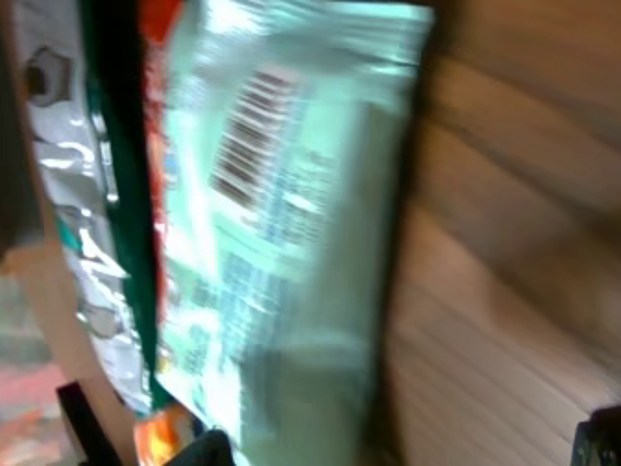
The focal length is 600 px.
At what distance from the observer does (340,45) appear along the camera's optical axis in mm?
101

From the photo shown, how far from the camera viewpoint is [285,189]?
10.5 cm

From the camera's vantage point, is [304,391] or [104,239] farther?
[104,239]

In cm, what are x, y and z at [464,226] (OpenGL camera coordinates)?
(2.6, 0.1, -10.0)

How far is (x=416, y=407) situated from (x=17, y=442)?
3.737 feet

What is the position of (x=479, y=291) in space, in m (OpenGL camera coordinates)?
(0.030, -0.010, -0.101)

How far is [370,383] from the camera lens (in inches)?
5.53

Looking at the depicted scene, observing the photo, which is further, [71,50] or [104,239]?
[104,239]

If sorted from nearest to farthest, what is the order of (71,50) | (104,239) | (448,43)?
(448,43)
(71,50)
(104,239)

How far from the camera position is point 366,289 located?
114 mm

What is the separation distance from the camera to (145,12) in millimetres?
186

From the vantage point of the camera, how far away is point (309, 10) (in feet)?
0.350

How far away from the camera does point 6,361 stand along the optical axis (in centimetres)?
102.1

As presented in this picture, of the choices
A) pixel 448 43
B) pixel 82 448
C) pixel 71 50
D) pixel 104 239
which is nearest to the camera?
pixel 448 43

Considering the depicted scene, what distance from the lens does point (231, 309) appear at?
0.123 metres

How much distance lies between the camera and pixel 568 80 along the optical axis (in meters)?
0.077

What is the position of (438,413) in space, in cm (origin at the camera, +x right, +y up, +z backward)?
(2.7, -3.7, -12.0)

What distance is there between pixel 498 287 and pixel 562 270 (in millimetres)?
14

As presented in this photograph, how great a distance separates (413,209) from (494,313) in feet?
0.081

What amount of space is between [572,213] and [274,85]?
0.179ft

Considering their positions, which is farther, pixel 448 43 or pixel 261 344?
pixel 261 344

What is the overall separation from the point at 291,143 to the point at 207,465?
0.052 meters
